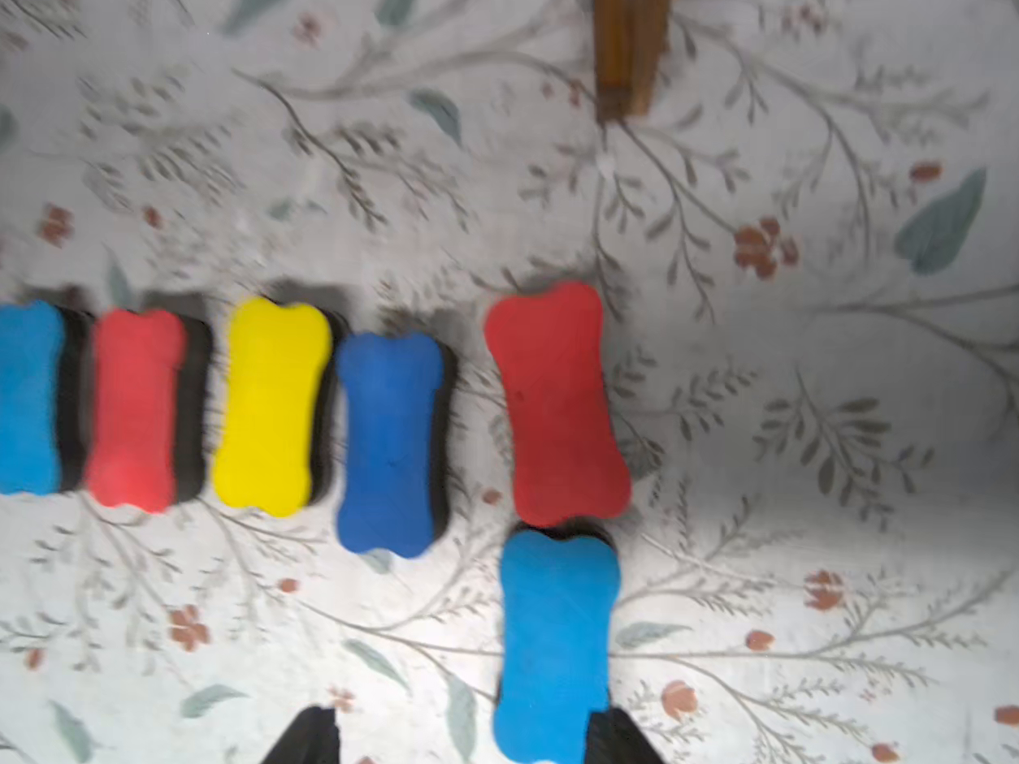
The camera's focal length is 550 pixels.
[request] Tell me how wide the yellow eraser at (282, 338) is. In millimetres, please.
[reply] 33
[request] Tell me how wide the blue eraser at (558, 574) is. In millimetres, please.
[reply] 33
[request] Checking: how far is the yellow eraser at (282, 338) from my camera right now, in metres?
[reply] 0.193
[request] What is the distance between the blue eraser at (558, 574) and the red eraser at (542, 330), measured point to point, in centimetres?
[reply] 7.3
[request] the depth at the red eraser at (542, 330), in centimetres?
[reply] 17.4
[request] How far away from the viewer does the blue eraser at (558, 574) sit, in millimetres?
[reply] 176
